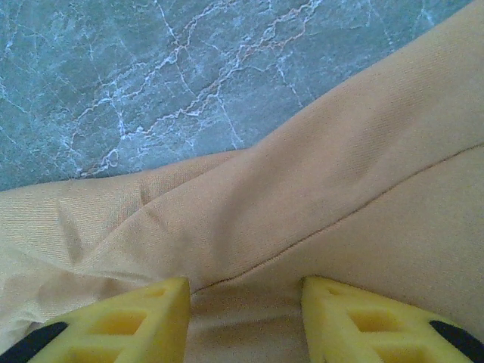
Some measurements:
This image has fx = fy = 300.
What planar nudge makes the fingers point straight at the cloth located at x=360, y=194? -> 3.2 centimeters right and 3.3 centimeters up
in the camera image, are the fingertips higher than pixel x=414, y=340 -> yes
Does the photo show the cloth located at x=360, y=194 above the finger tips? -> yes
